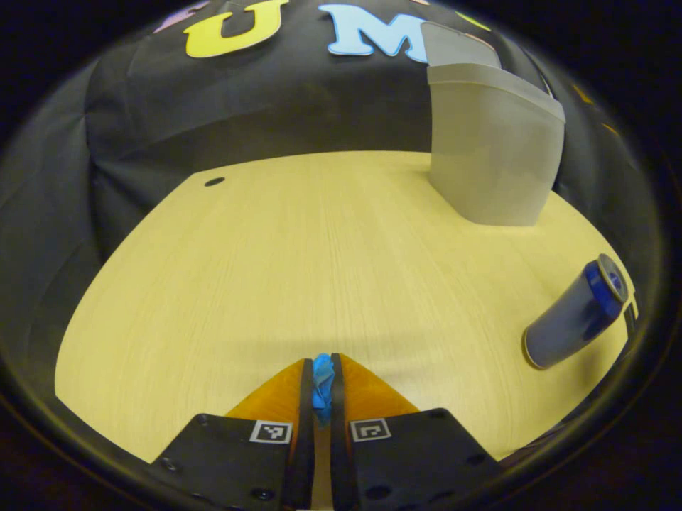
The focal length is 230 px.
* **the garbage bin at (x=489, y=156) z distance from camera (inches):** 9.1
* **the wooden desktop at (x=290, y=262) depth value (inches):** 10.0
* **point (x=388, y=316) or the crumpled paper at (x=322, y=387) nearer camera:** crumpled paper at (x=322, y=387)
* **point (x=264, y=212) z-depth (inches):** 13.6
